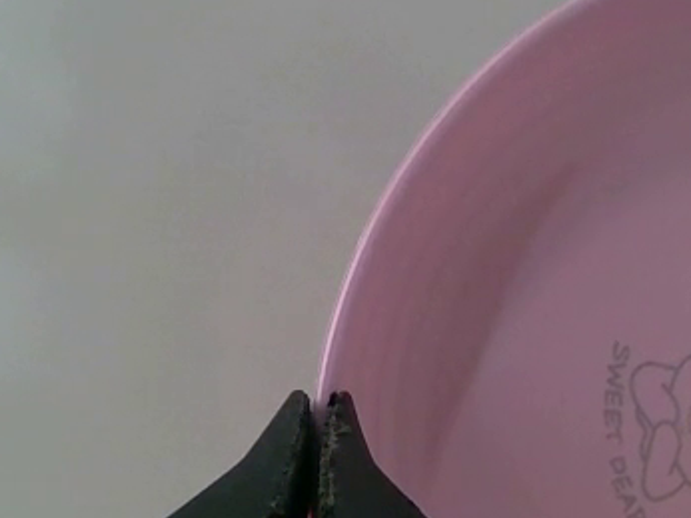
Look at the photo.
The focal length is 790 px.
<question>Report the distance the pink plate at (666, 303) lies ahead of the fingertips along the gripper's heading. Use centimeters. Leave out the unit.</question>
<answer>3.3</answer>
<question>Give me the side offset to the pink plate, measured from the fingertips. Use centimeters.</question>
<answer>right 7.6</answer>
